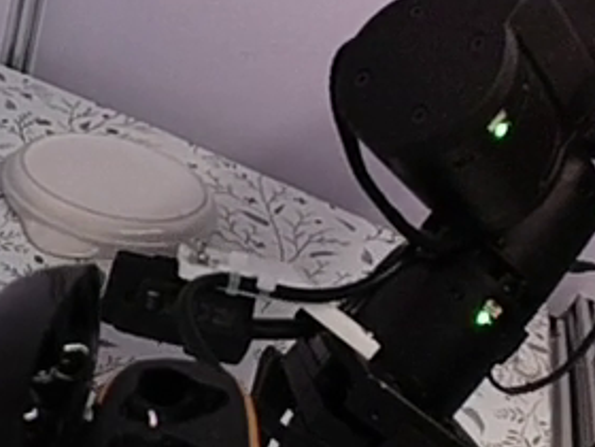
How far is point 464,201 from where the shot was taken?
0.215 m

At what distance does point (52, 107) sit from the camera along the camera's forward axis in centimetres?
74.2

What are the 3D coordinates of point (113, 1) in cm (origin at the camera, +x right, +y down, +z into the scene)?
(-21.2, -26.4, 80.8)

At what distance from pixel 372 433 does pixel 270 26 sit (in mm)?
603

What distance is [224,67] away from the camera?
0.793m

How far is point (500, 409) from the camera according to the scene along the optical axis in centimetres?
51.6

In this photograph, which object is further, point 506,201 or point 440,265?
point 440,265

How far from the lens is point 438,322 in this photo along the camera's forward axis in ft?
0.821

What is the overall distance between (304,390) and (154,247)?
0.304m

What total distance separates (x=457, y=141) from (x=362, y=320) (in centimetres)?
8.9

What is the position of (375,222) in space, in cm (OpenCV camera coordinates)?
(8.6, -0.1, 80.0)

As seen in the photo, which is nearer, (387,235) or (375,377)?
(375,377)

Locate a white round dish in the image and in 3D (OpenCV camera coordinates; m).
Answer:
(107, 194), at (-0.148, -0.022, 0.551)

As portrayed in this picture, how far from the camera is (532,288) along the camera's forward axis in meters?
0.253

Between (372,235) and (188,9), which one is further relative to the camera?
(188,9)

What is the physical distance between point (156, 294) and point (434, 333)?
97 mm

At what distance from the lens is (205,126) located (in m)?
0.823

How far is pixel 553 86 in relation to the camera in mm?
217
